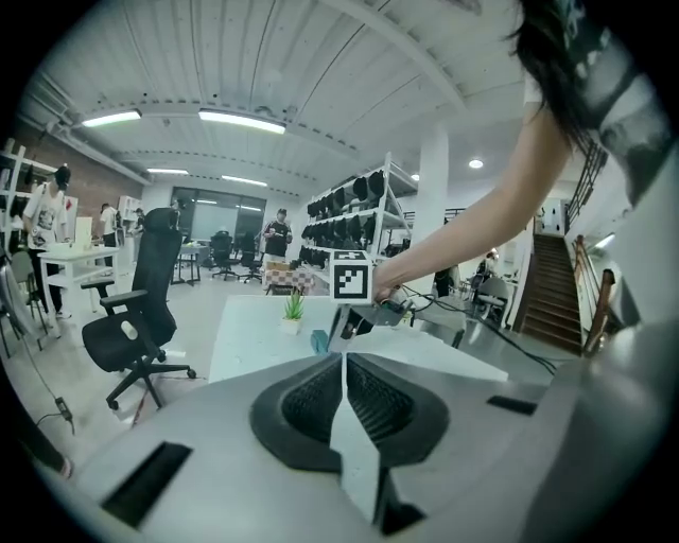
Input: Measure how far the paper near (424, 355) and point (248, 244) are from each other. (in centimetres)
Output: 406.5
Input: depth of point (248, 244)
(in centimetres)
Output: 350.4
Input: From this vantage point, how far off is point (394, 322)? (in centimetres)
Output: 28.2
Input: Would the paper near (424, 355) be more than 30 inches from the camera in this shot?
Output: no
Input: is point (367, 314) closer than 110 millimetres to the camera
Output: no
